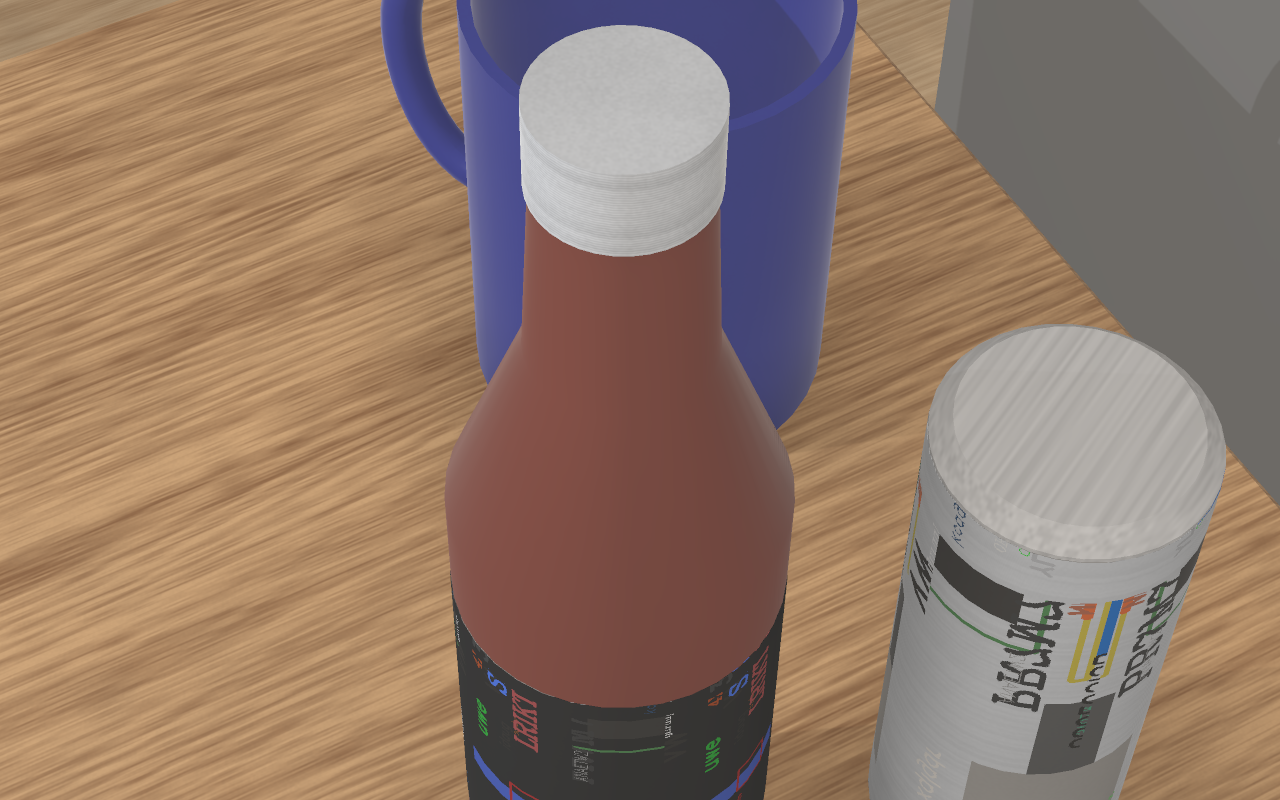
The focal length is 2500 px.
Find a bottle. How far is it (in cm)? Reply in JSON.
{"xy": [620, 459], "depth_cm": 39.0}
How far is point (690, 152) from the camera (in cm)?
34.8
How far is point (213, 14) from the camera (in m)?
0.698
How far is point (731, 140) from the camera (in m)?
0.516
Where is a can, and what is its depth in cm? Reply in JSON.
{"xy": [1043, 567], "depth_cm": 43.3}
